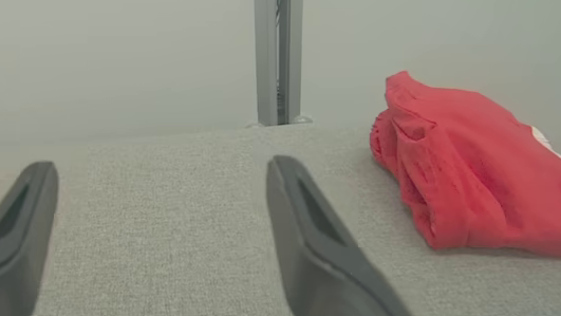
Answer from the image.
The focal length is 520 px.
Give the pixel coordinates of the red garment. Answer in JSON. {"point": [493, 183]}
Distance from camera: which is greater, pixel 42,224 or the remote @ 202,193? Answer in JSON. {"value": null}
